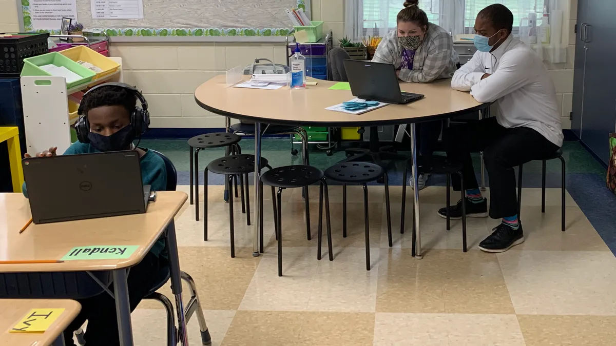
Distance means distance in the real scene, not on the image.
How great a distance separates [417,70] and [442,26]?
1.43 meters

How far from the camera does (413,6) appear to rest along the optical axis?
370 cm

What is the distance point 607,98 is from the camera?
4.39m

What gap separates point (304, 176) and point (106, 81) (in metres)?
2.34

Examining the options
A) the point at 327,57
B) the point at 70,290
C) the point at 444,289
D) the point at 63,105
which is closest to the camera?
the point at 70,290

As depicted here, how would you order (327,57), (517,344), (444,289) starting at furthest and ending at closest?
(327,57) → (444,289) → (517,344)

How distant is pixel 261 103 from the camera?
3.27 metres

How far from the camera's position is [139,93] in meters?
2.18

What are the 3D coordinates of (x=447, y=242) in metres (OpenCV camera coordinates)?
(0.72, 0.36, 3.34)

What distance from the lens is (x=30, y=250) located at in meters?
1.60

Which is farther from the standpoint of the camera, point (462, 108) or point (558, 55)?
point (558, 55)

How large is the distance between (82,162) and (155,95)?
3843 mm

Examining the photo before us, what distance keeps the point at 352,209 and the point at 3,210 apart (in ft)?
7.49

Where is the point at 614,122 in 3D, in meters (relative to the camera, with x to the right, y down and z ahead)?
(2.02, -0.33, 4.24)

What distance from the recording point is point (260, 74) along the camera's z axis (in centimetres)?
408

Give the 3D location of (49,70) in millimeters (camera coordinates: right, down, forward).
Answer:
(-1596, -631, 3982)

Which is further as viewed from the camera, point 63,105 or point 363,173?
point 63,105

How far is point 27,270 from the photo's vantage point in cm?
151

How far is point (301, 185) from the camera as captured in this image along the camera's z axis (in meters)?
2.93

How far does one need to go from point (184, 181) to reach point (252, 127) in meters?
0.74

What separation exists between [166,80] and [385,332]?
3.57m

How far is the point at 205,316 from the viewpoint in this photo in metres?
2.66

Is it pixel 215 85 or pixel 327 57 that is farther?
pixel 327 57
